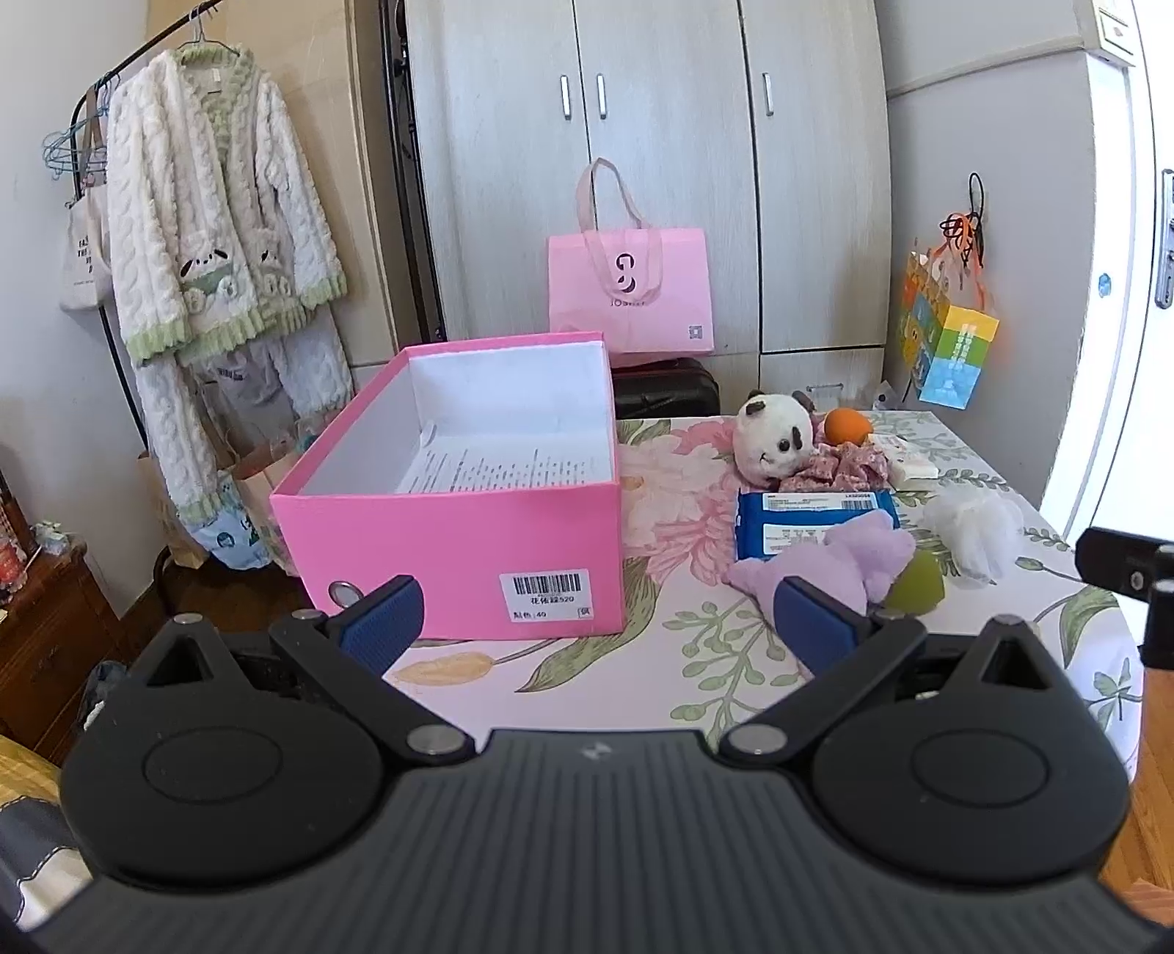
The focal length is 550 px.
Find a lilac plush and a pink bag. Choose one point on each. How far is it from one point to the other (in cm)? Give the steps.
Lilac plush: pixel (858, 561), depth ≈ 29.6 cm
Pink bag: pixel (637, 286), depth ≈ 102.4 cm
Difference across the image ≈ 39.3 cm
Depth difference = 102.4 - 29.6 = 72.8 cm
Distance = √(difference across the image² + depth difference²) = √(39.3² + 72.8²) = 82.7 cm
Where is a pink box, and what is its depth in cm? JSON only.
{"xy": [470, 475], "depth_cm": 50.6}
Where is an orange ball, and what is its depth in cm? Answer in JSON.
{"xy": [845, 425], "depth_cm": 49.3}
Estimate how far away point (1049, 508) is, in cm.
65.6
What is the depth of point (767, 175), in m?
1.025
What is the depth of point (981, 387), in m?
0.819
